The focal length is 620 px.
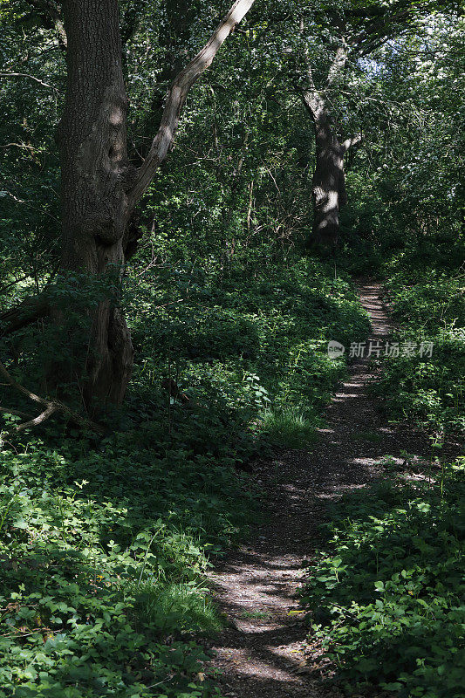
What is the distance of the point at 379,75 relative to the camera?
15.9 meters

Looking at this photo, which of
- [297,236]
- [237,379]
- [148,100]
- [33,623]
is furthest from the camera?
[297,236]

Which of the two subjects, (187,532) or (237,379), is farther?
(237,379)

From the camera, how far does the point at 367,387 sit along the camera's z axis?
34.3 feet

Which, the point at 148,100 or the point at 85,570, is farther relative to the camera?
the point at 148,100

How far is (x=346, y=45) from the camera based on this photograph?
14648 mm

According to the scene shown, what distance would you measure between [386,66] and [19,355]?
1373cm

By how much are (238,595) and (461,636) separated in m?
1.94

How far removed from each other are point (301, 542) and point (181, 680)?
2539 millimetres

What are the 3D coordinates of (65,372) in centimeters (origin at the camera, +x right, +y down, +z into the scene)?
(-176, 24, 656)

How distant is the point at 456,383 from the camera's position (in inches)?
351

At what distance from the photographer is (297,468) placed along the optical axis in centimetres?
740

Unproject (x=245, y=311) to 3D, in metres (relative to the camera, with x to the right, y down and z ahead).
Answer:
(0.26, -0.73, 12.23)

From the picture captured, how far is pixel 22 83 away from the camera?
11367 millimetres

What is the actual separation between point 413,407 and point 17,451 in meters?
5.41

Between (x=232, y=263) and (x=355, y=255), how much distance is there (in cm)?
930

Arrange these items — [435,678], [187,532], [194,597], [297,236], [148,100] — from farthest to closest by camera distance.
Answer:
[297,236], [148,100], [187,532], [194,597], [435,678]

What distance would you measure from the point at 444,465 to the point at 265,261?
9837 mm

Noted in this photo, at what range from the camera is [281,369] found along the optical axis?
393 inches

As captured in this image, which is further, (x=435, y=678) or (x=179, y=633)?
(x=179, y=633)

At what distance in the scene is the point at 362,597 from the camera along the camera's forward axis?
12.5 feet

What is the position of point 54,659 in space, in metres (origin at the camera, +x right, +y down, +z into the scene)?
(-0.88, 1.54, 3.08)

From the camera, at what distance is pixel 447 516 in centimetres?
442
